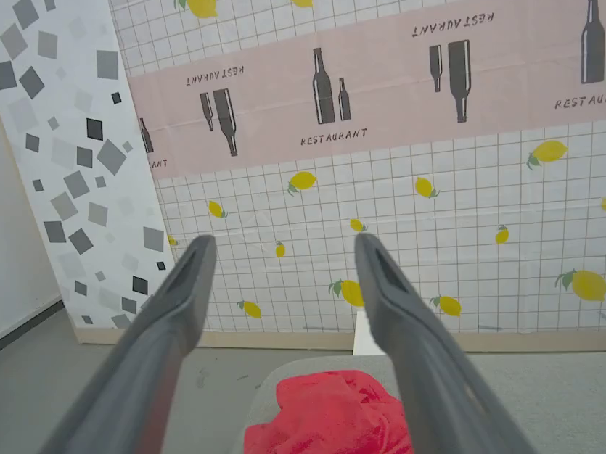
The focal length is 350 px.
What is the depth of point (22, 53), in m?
1.05
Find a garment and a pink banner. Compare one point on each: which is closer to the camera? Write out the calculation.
Garment: pixel (331, 448), depth ≈ 32.4 cm
Pink banner: pixel (518, 60), depth ≈ 76.0 cm
Compare the depths: 32.4 < 76.0
Closer: garment
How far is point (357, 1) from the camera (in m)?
0.80
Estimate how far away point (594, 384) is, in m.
0.41
